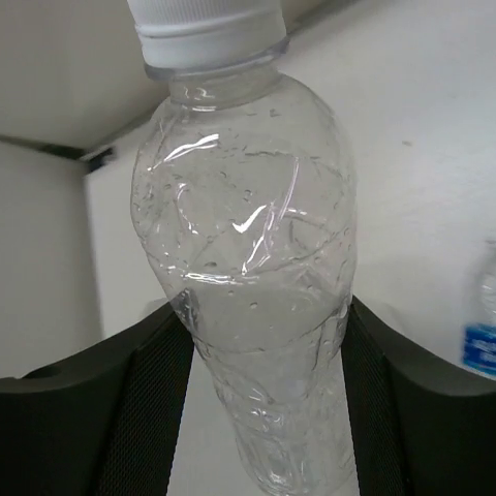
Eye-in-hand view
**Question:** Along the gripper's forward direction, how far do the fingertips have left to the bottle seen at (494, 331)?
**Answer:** Approx. 121 mm.

